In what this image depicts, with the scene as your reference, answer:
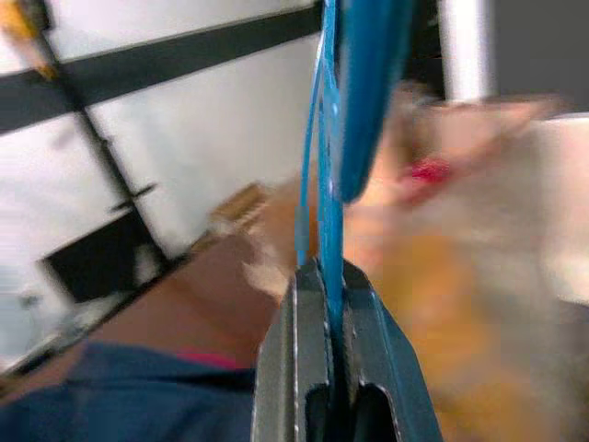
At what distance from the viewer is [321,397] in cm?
6.6

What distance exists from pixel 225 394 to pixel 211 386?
0.016m

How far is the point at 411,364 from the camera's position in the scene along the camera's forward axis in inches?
2.80

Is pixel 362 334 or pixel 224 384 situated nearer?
pixel 362 334

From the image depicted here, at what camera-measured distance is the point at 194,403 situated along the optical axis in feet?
0.953

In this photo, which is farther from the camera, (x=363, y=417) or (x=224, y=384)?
(x=224, y=384)

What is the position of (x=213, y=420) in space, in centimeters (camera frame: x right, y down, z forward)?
(-5.9, 15.3, 28.1)

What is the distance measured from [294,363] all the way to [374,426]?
1.7cm

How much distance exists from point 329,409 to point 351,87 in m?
0.055

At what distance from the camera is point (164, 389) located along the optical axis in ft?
1.005

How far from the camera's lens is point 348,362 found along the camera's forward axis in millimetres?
71

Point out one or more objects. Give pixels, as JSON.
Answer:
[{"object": "hanger", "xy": [329, 211]}]

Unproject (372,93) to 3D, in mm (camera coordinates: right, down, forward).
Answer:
(11, -17, 52)

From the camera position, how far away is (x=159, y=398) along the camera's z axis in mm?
299

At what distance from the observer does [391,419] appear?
62 mm

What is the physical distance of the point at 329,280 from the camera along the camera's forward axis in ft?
0.270

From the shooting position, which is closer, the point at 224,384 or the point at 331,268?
the point at 331,268

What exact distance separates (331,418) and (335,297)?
0.075 ft
